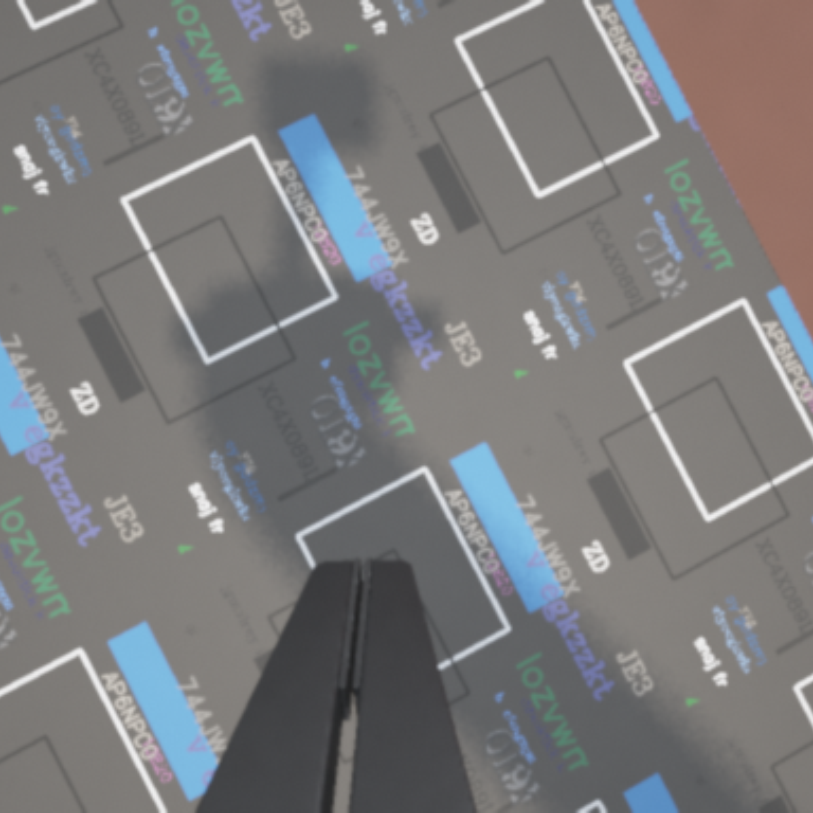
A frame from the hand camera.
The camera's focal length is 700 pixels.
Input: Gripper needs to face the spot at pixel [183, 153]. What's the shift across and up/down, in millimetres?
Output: 94 mm left, 8 mm up
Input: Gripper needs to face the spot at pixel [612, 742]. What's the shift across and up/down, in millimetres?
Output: 88 mm right, 206 mm down
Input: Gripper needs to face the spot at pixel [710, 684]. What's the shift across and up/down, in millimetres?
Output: 131 mm right, 189 mm down
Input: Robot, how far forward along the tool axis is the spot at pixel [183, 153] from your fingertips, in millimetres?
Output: 239 mm
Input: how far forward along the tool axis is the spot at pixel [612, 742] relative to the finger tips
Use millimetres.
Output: 110 mm
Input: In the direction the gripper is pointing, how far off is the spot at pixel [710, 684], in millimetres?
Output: 125 mm
